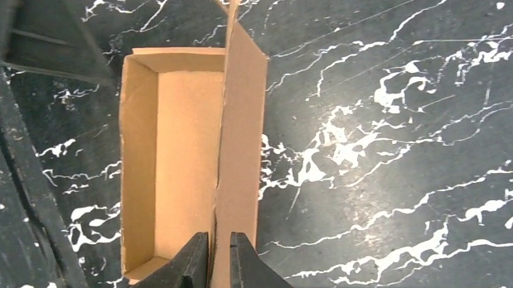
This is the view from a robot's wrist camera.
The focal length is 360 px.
[request] Please report the left/right offset of the box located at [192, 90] from the gripper. Tell me briefly.
[reply] 2.7 centimeters left to line up with the box.
[request] how far in front of the tool tip is the box, along the approach
Tell me briefly.
[reply] About 18.5 centimeters along the axis.
